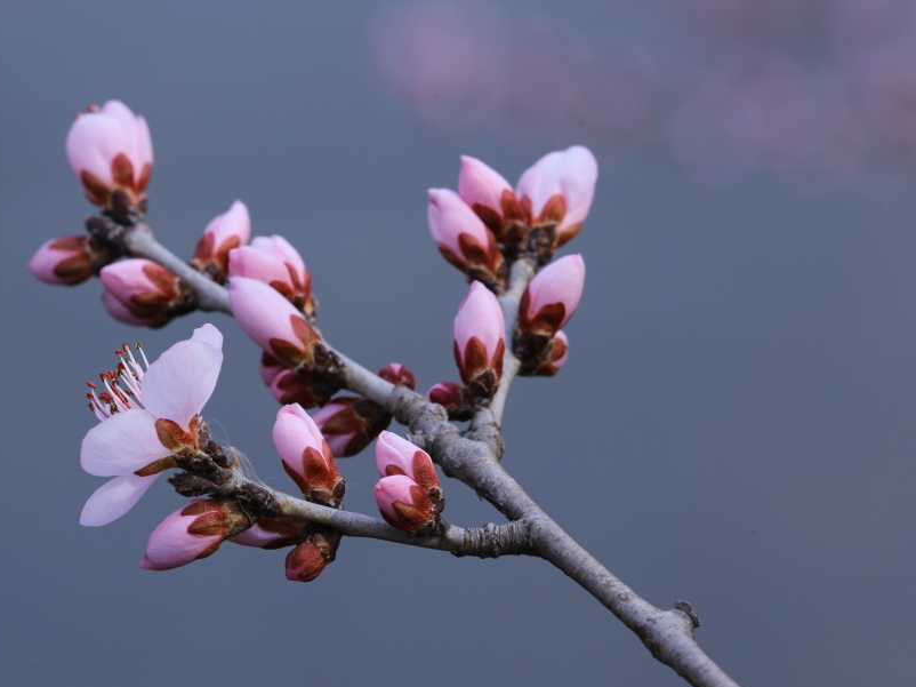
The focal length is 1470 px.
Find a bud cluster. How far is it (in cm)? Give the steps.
Location: (512, 213)
Opposite edges: (436, 246), (596, 177)
Size in pixels = √((596 - 436)² + (246 - 177)²) = 174 px
Physical size ≈ 2.8 cm
Depth = focal length · physical size / size in pixels = 1470 · 2.8 / 174 = 23.7 cm
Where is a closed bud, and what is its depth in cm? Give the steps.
Location: (479, 342)
Opposite edges: (477, 282), (481, 402)
Size in pixels = √((481 - 477)² + (402 - 282)²) = 120 px
Physical size ≈ 1.7 cm
Depth = focal length · physical size / size in pixels = 1470 · 1.7 / 120 = 20.8 cm
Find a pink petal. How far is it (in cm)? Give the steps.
Location: (184, 377)
Opposite edges: (155, 417), (217, 329)
Size in pixels = √((217 - 155)² + (417 - 329)²) = 108 px
Physical size ≈ 1.3 cm
Depth = focal length · physical size / size in pixels = 1470 · 1.3 / 108 = 17.7 cm
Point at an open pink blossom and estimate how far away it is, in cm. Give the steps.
Location: (147, 421)
Opposite edges: (80, 521), (208, 325)
Size in pixels = √((208 - 80)² + (521 - 325)²) = 234 px
Physical size ≈ 2.8 cm
Depth = focal length · physical size / size in pixels = 1470 · 2.8 / 234 = 17.6 cm
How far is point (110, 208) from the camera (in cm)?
24.3
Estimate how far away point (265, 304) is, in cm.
20.2
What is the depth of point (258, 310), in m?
0.202
